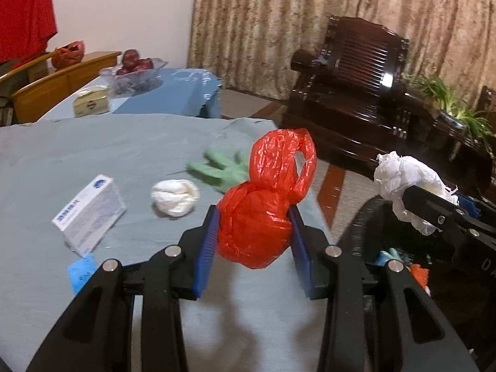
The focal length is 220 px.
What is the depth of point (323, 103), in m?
1.188
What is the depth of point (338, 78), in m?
1.552
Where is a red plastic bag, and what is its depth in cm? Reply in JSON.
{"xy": [254, 230], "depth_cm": 10.3}
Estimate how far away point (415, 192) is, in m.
0.115
